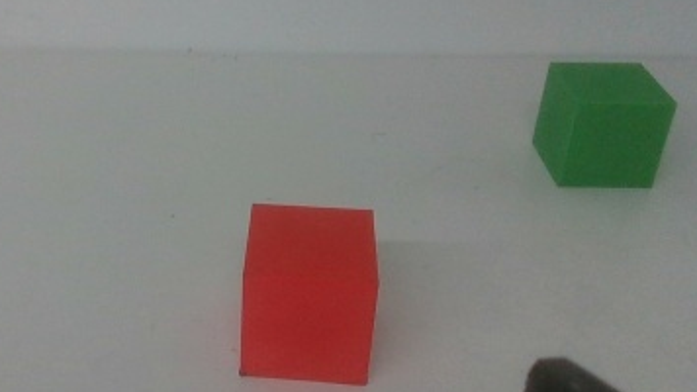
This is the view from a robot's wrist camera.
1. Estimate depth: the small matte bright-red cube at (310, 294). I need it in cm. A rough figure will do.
33
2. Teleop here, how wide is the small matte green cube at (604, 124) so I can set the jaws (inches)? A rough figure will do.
3
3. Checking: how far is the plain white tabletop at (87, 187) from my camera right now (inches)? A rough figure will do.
19
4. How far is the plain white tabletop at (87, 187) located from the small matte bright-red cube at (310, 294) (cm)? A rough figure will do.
19
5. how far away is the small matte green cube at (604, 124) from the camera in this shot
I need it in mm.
461
